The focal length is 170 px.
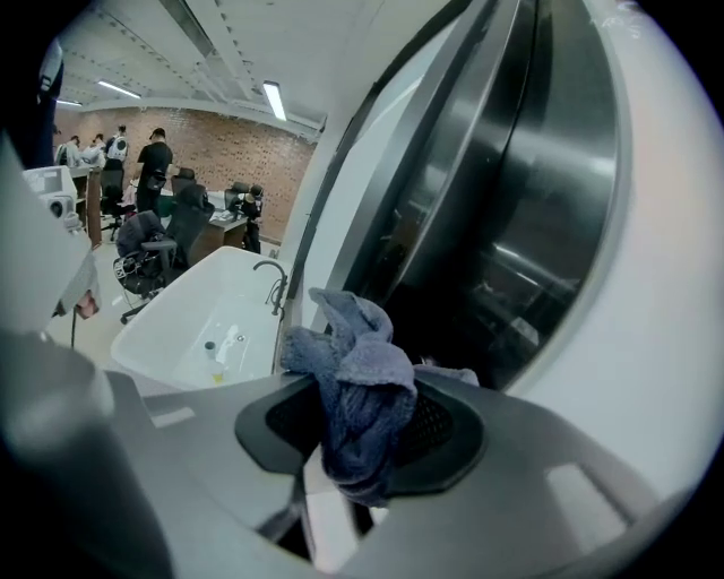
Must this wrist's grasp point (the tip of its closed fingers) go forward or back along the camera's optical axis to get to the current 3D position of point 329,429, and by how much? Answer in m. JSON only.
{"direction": "back", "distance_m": 0.031}

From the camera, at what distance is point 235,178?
8.714 ft

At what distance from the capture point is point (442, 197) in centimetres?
9.0

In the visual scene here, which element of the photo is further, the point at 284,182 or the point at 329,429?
the point at 284,182

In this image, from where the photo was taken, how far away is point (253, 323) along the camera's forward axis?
49.72 inches

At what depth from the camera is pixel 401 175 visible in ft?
0.394

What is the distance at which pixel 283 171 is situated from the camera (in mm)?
2846

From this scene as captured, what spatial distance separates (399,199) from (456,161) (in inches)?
2.03

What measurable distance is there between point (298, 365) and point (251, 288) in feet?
5.682

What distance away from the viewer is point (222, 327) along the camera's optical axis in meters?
1.086

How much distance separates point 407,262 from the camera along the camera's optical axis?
0.105m

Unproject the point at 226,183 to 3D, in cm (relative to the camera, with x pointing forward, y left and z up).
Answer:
(264.9, 279.6, 208.7)

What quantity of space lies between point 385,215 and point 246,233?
265.4 centimetres

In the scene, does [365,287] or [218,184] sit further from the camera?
[218,184]

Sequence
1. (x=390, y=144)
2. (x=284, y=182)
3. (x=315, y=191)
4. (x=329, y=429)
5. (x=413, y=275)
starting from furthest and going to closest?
(x=284, y=182), (x=315, y=191), (x=390, y=144), (x=413, y=275), (x=329, y=429)

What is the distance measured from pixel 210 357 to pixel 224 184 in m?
3.640

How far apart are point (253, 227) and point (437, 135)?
272.0cm

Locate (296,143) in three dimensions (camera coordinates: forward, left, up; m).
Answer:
(2.630, 1.275, 2.769)

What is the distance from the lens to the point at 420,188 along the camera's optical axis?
0.107 meters

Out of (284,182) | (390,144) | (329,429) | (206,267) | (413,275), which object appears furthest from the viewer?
(284,182)

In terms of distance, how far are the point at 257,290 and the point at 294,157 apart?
2.880m

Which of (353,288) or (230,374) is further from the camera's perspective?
(230,374)

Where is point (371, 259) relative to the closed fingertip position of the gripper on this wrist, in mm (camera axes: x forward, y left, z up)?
(37, -15, 74)

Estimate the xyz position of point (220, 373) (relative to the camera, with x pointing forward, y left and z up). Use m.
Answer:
(0.799, 0.881, -0.553)

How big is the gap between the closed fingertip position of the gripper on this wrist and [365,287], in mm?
64

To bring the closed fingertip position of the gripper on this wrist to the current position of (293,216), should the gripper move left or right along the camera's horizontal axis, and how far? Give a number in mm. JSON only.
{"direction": "left", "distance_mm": 995}

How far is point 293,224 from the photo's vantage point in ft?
7.628
